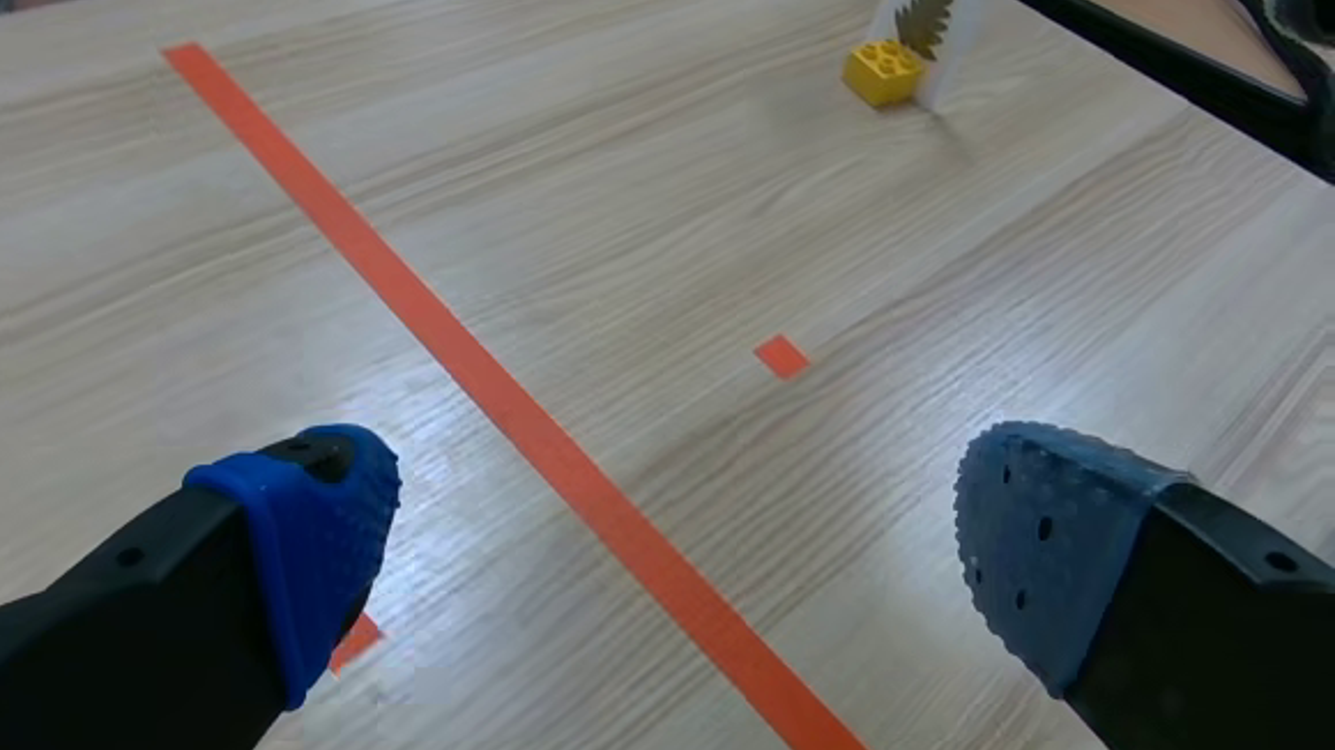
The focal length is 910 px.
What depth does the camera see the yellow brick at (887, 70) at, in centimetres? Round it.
52 cm.
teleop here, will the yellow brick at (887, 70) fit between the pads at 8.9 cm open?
Yes.
